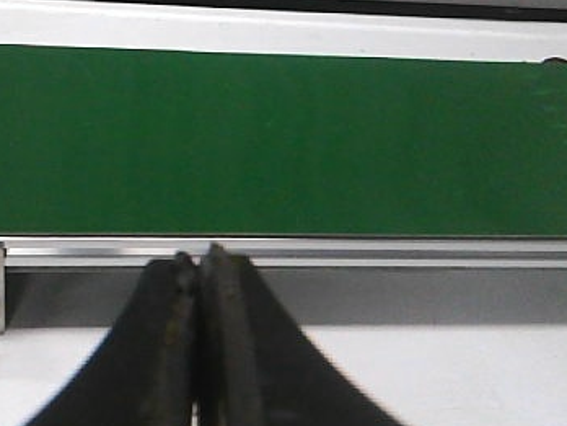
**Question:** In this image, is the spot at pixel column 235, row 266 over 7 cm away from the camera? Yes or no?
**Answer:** Yes

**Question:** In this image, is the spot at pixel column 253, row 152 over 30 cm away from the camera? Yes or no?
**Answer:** Yes

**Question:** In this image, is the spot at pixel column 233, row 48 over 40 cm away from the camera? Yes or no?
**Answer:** Yes

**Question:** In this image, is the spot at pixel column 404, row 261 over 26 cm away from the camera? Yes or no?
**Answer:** Yes

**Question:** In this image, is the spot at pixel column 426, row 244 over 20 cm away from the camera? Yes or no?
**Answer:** Yes

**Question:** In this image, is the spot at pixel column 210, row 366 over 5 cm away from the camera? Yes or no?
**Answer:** Yes

